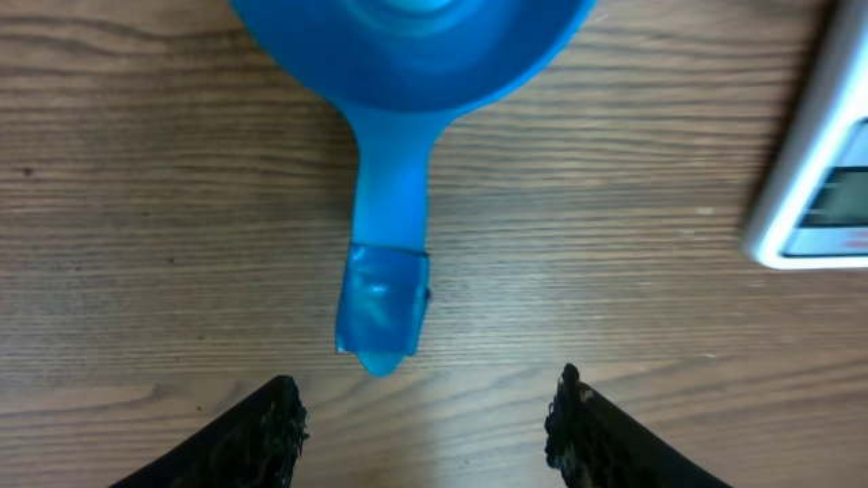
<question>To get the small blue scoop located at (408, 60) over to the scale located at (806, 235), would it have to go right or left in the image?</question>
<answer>Right</answer>
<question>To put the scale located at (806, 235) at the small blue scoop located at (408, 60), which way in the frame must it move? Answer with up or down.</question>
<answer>Up</answer>
